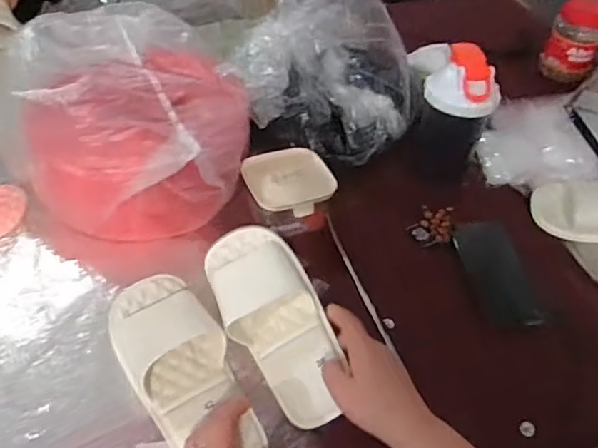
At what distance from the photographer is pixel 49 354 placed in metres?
0.559

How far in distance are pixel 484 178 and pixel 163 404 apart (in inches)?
23.60

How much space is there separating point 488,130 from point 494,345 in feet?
1.499

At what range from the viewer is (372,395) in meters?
0.489

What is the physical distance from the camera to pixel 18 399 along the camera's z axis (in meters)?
0.522

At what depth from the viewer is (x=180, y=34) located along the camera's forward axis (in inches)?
31.12

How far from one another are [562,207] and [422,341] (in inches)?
11.71

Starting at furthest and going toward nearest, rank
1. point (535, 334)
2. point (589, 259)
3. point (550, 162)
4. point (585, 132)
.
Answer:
point (585, 132) → point (550, 162) → point (589, 259) → point (535, 334)

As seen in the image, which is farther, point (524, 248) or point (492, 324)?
point (524, 248)

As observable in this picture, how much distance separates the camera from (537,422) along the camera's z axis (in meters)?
0.635

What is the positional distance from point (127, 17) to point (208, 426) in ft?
1.992

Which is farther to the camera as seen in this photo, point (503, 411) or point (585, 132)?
point (585, 132)

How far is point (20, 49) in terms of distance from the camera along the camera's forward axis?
712 millimetres

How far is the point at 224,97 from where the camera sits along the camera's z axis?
740 mm

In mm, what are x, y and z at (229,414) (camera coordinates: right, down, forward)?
(-64, 174, 501)

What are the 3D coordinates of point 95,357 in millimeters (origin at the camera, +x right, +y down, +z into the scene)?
(-210, 138, 565)

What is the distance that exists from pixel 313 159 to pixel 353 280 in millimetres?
186

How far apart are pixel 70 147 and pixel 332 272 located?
13.79 inches

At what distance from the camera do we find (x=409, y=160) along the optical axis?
877 millimetres

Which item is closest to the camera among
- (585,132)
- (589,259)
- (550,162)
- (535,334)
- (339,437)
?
(339,437)

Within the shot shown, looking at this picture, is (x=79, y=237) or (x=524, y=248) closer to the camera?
(x=79, y=237)

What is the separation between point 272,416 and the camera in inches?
22.02

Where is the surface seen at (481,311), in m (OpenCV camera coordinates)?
(0.233, 0.112, 0.700)
